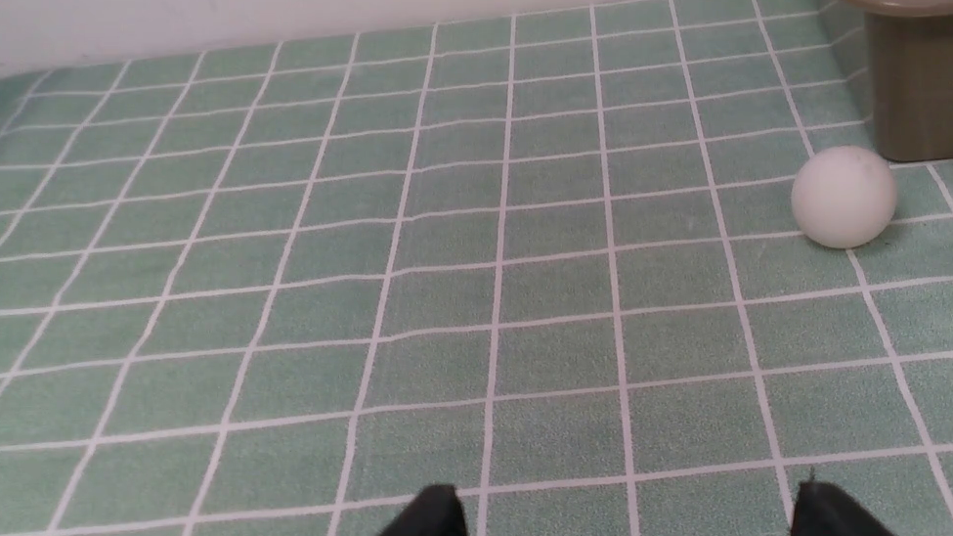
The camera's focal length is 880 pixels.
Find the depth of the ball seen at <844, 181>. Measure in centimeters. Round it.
33 cm.
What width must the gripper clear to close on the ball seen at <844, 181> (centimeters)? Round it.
4 cm.
